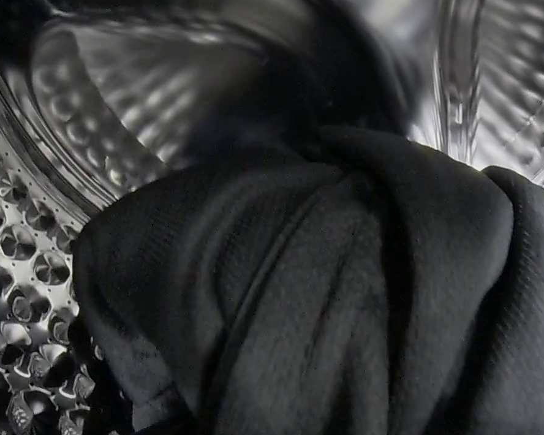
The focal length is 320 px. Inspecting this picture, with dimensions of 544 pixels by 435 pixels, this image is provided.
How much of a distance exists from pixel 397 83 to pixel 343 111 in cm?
3.6

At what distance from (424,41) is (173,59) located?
14.8 centimetres

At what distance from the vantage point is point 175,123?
0.220 m

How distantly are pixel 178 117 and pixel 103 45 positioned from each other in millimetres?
69

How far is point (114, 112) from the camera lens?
0.694ft

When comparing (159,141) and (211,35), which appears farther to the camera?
(159,141)

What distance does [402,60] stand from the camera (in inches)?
6.24

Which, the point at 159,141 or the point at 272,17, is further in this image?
the point at 159,141

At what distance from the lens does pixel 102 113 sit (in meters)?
0.208

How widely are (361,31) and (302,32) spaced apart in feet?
0.106

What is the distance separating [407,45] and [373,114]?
45 mm

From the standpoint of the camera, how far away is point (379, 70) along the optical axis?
0.161 m

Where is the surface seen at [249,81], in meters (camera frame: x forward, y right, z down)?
(0.197, -0.017, -0.085)

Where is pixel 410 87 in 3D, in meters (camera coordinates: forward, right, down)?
(0.166, 0.076, -0.078)

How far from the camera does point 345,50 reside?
16.1cm

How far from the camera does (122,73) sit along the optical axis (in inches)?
7.75

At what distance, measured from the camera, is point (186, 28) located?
0.589 feet

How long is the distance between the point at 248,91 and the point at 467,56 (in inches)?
5.46

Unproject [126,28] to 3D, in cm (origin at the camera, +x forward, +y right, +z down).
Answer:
(18.2, -9.4, -11.4)

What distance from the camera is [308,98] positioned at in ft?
0.635
